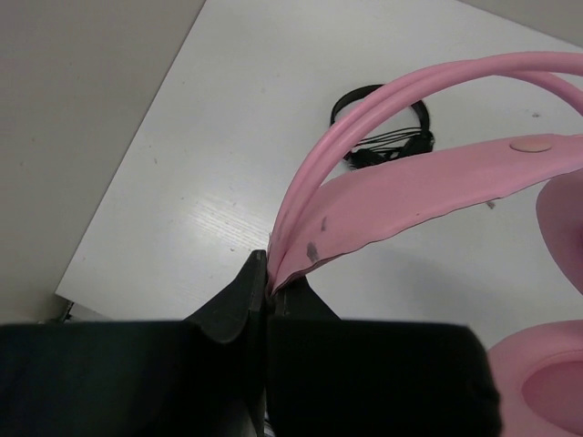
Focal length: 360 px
From the camera, the surface at x=530, y=212 is more distant than the surface at x=319, y=158 by 42.9 centimetres.
The camera sees the surface at x=59, y=128 at a depth of 41.5 centimetres.
The estimated depth of the surface at x=349, y=56 from the camera is 58.1 centimetres.
The real-world distance between the surface at x=59, y=128 and the surface at x=219, y=322 is approximately 44.4 centimetres.
Comparing the surface at x=219, y=322 with the surface at x=109, y=420, the nearer to the camera is the surface at x=109, y=420.
Seen from the camera, the surface at x=78, y=360 lies at a depth of 3.2 centimetres.
